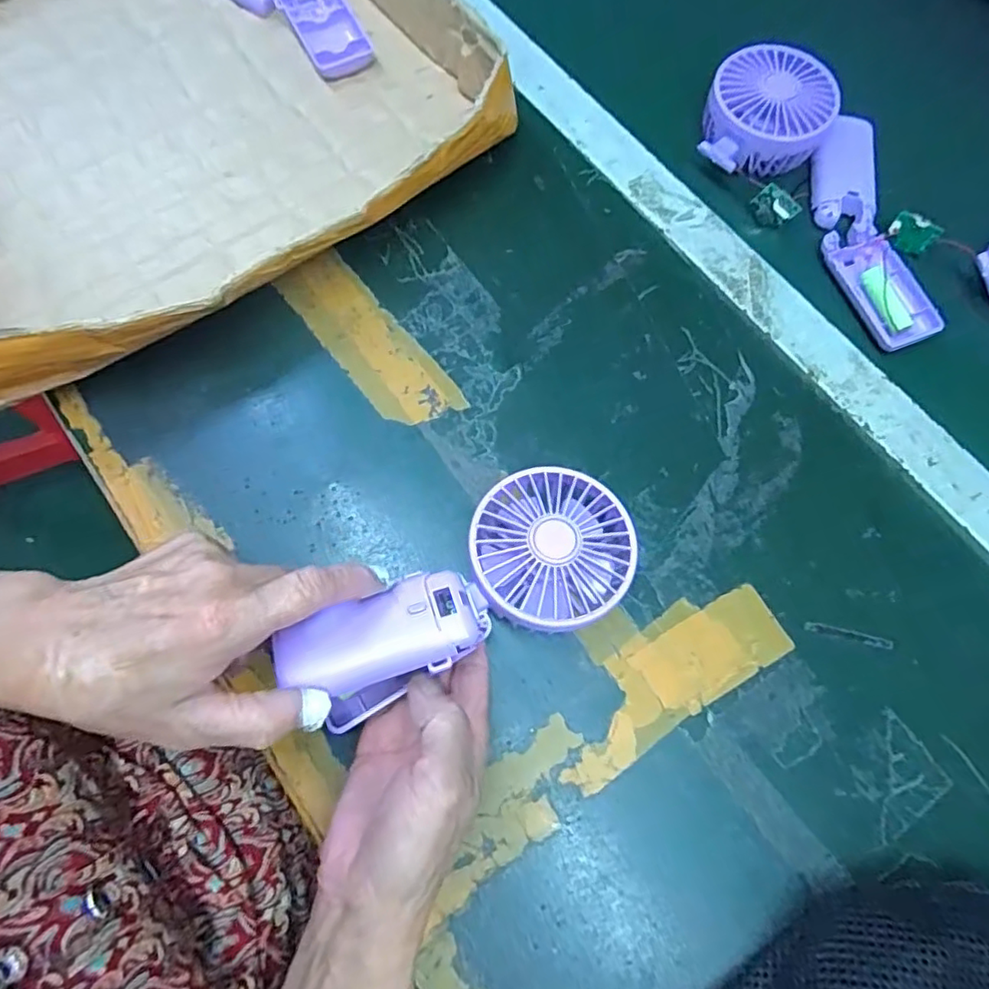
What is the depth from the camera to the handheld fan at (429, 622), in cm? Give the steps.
Edge pixels: (322, 723), (629, 516)
True size parallel to the image plane ≈ 18.8 cm
Apparent size = sqrt((629 - 322)^2 + (723 - 516)^2) = 370 px
Focal length ≈ 610 px
Depth = focal length * true size / apparent size = 610 * 18.8 / 370 = 31.0 cm
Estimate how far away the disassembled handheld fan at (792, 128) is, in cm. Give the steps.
Edge pixels: (713, 77), (945, 326)
True size parallel to the image plane ≈ 23.6 cm
Apparent size = sqrt((945 - 713)^2 + (326 - 77)^2) = 340 px
Depth = focal length * true size / apparent size = 610 * 23.6 / 340 = 42.3 cm
